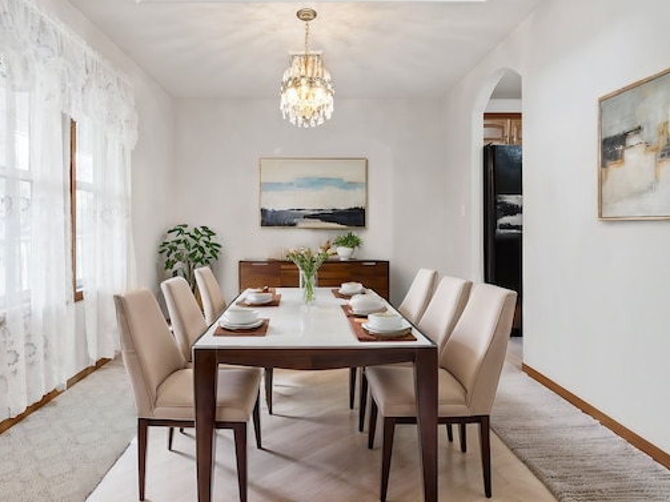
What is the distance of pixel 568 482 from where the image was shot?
2217 millimetres

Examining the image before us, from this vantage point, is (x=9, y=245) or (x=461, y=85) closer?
(x=9, y=245)

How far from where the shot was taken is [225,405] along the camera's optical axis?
188cm

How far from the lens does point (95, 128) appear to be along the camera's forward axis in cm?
361

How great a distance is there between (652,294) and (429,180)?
3.83 meters

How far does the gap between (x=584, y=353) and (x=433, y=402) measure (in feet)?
5.66

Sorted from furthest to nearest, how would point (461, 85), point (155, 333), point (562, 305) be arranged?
point (461, 85) → point (562, 305) → point (155, 333)

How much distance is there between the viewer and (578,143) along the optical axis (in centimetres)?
315

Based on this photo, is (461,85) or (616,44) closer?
(616,44)

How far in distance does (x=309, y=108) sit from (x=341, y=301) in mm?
1417

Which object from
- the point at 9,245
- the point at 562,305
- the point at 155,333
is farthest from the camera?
the point at 562,305

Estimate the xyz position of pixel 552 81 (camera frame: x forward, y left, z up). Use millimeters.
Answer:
(3470, -1498, 1173)

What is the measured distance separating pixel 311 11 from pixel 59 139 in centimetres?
198

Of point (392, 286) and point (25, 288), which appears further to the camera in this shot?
point (392, 286)

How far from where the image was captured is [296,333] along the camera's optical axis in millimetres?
2054

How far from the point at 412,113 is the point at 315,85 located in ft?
9.93

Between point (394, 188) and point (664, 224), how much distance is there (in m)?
3.87

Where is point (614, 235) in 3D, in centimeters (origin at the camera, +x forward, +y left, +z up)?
(281, -155, 9)

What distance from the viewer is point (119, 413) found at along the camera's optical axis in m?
2.94

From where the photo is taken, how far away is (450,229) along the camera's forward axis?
5.92 m

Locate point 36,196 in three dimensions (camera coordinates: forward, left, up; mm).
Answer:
(2802, 1775, 325)

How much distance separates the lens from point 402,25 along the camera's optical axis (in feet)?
12.7

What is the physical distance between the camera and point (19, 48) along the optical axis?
2548 millimetres
